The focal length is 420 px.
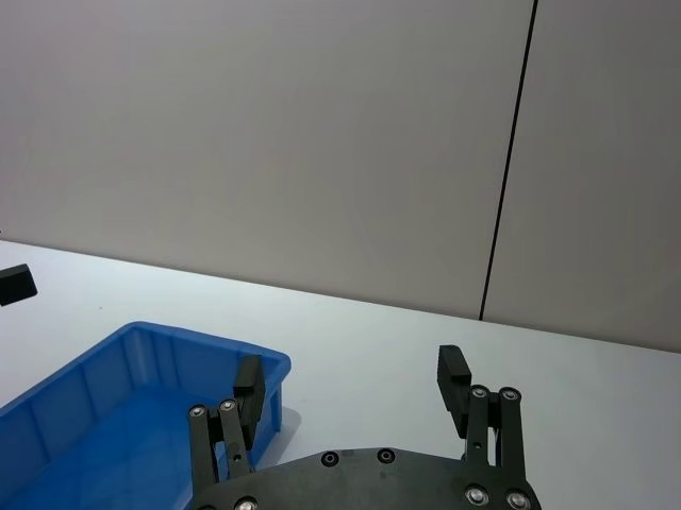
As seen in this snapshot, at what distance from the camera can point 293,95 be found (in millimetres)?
527

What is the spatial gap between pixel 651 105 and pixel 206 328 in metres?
0.54

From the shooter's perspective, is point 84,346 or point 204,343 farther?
point 84,346

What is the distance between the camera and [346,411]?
0.40 meters

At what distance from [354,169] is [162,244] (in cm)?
34.9

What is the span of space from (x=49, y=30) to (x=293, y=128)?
38.4 centimetres

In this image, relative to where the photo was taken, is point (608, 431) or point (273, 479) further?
point (608, 431)

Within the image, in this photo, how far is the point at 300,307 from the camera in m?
0.58

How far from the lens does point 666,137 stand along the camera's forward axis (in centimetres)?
41.1

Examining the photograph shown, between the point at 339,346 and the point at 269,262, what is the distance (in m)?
0.20

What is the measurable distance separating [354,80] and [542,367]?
39.2cm

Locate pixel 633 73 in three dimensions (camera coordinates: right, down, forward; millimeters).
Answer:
(286, -177, 402)

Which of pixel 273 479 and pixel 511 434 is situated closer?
pixel 273 479

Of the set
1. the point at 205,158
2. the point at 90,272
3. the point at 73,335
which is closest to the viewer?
the point at 73,335

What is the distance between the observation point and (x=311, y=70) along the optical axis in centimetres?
50.9

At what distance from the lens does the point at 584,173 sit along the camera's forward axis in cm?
44.9

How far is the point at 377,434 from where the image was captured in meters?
0.38

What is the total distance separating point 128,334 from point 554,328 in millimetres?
489

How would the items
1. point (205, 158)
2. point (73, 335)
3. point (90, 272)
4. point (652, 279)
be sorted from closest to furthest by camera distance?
1. point (652, 279)
2. point (73, 335)
3. point (205, 158)
4. point (90, 272)

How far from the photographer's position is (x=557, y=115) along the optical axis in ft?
1.44

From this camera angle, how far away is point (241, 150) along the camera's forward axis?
0.57 meters

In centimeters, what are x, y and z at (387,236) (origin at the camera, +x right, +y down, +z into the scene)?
(6.5, -2.5, 55.4)

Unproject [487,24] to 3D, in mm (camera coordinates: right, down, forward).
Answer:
(155, -240, 431)
